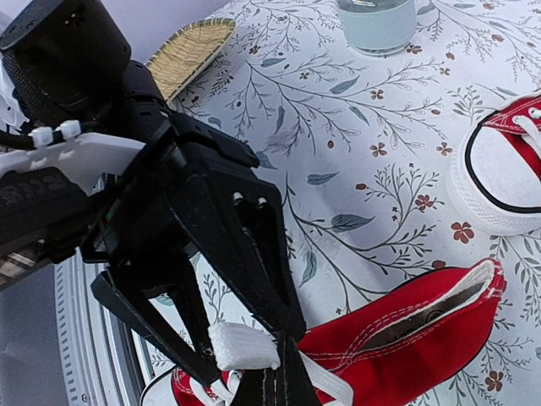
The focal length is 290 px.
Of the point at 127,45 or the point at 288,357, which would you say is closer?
the point at 288,357

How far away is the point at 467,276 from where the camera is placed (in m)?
0.100

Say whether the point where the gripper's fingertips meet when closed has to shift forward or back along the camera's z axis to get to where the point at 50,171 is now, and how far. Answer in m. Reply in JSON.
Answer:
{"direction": "back", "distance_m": 0.018}

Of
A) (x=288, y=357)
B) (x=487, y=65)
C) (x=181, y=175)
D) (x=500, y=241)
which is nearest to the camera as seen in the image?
(x=288, y=357)

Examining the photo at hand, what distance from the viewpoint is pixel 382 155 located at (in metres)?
0.217

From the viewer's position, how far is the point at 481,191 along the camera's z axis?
0.132 metres

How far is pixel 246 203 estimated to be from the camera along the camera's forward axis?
0.122 metres

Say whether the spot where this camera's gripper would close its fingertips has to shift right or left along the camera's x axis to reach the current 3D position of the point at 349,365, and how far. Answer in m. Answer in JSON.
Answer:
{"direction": "right", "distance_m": 0.039}

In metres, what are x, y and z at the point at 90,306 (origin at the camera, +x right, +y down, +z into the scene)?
(-0.217, 0.126, 0.282)

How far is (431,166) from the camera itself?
195mm

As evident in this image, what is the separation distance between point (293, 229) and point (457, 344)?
5.65 inches

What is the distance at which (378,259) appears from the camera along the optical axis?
0.186 meters

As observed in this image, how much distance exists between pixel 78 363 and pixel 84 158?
30.8 cm

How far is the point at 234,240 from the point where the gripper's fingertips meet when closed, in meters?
0.042

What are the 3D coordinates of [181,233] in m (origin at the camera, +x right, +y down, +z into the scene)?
(-0.048, 0.018, 0.148)

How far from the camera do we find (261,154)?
267mm

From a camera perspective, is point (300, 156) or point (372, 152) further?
point (300, 156)

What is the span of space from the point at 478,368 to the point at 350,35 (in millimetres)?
307

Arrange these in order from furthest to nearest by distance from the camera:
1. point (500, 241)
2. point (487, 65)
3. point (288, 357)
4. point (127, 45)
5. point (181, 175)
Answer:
point (487, 65) → point (500, 241) → point (127, 45) → point (181, 175) → point (288, 357)

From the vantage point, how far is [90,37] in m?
0.104

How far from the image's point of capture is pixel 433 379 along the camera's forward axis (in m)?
0.112

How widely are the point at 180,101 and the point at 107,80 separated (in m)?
0.257

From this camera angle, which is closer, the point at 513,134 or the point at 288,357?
the point at 288,357

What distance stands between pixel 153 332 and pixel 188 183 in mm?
76

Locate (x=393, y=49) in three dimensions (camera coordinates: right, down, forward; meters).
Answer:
(0.123, -0.153, 0.246)

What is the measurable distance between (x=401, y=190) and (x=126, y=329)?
0.299 metres

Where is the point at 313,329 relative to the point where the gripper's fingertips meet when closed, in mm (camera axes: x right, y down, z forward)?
(20, 14, 45)
